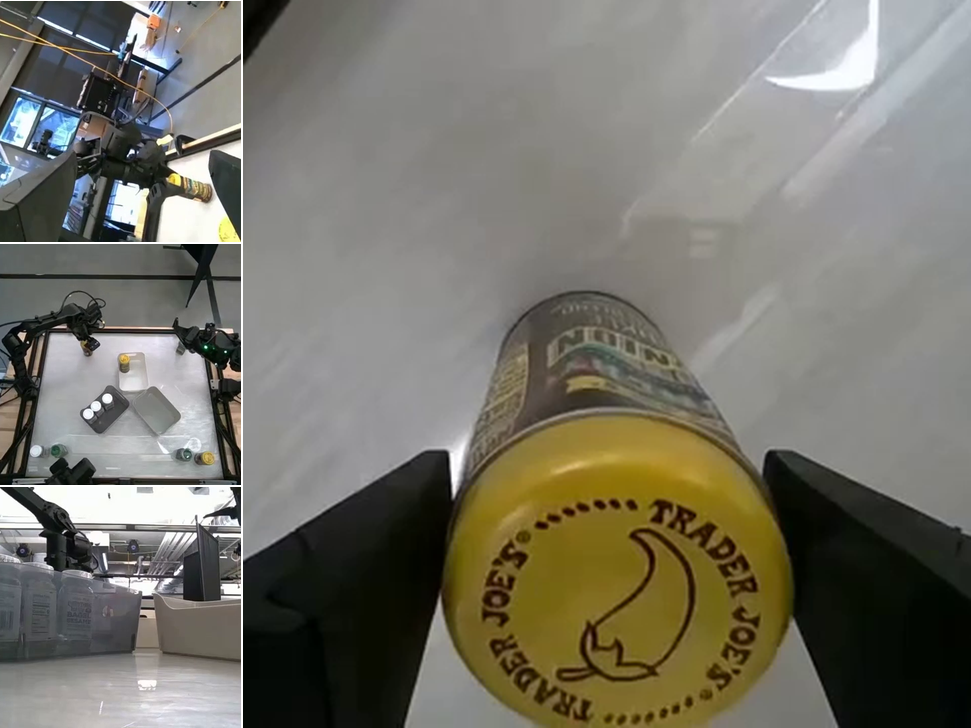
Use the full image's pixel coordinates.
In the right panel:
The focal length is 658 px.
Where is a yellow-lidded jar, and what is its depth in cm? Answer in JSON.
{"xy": [616, 583], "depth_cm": 8.4}
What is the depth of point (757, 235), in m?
0.177
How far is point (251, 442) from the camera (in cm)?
19.6
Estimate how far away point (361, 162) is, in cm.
17.2
